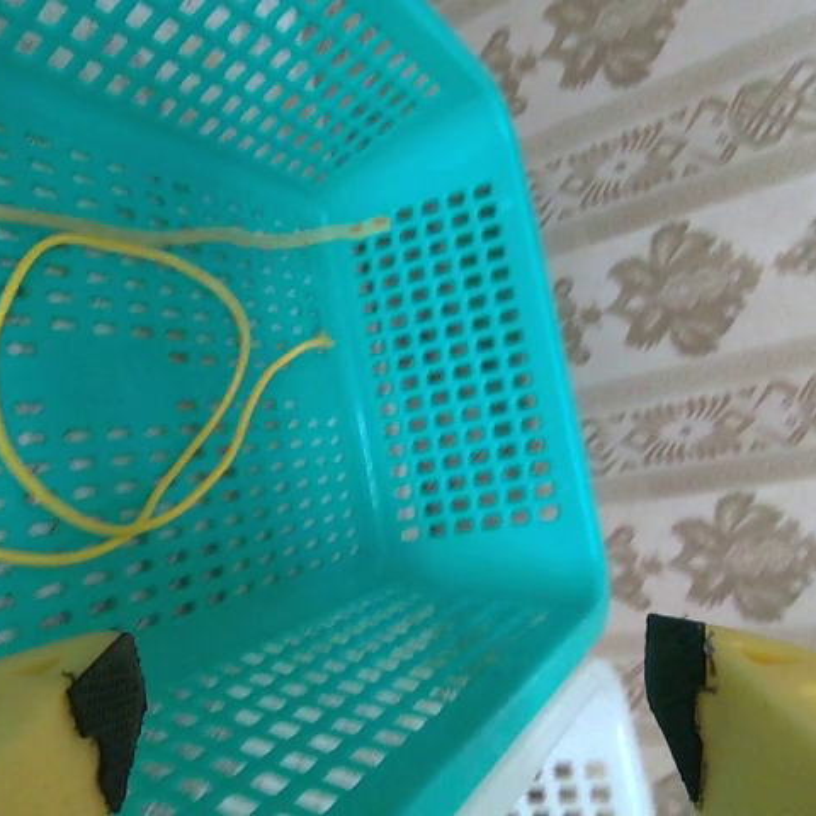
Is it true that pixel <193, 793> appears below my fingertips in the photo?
yes
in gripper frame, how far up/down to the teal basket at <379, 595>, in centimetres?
down 13
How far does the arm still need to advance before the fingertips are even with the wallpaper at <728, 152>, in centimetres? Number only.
27
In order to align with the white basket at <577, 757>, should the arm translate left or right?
right
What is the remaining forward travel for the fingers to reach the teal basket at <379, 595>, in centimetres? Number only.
17
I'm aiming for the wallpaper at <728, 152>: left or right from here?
right
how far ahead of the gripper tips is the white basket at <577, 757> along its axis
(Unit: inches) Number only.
5
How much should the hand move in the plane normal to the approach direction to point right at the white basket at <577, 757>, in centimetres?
right 8, down 18
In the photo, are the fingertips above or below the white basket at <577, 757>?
above
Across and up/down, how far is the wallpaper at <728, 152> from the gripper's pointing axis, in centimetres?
right 16, up 5
